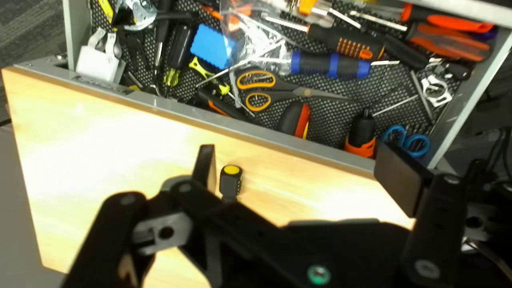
Q: I need the width of the blue block near (212, 48). Measure in centimeters.
A: About 6.3 cm across.
